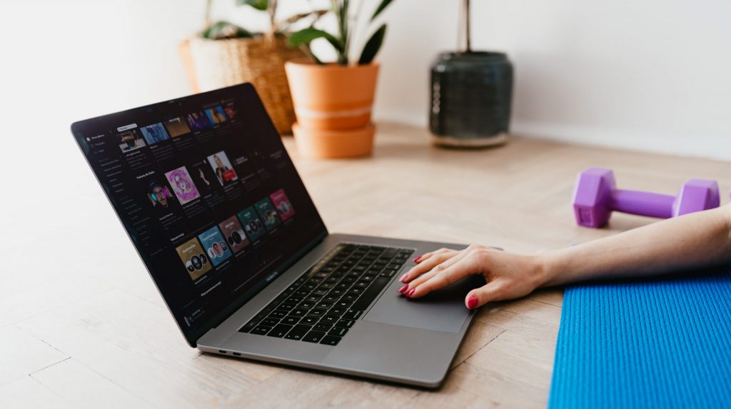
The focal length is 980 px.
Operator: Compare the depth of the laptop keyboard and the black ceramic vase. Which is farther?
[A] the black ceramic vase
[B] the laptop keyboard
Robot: [A]
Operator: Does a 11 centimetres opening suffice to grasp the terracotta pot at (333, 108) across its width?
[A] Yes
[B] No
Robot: [B]
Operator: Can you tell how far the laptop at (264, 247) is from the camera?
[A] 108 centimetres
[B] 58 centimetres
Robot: [A]
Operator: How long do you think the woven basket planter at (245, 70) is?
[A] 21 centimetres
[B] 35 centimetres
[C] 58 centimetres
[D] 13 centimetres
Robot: [A]
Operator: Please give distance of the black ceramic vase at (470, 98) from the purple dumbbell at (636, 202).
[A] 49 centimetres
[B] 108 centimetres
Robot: [A]
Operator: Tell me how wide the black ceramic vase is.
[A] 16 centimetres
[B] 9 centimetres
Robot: [A]
